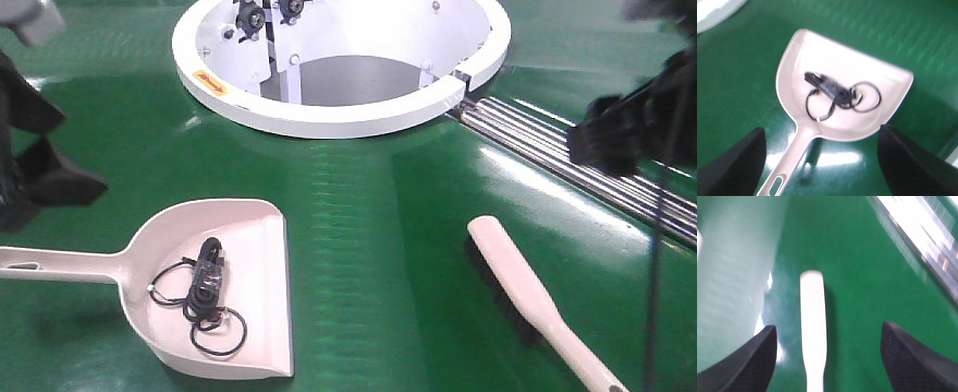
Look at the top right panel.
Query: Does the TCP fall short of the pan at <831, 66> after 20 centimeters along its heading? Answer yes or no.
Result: yes
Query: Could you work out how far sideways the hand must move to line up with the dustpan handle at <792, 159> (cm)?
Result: left 4 centimeters
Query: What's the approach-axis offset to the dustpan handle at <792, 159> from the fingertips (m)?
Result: 0.15 meters
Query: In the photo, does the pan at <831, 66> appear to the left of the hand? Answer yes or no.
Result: no
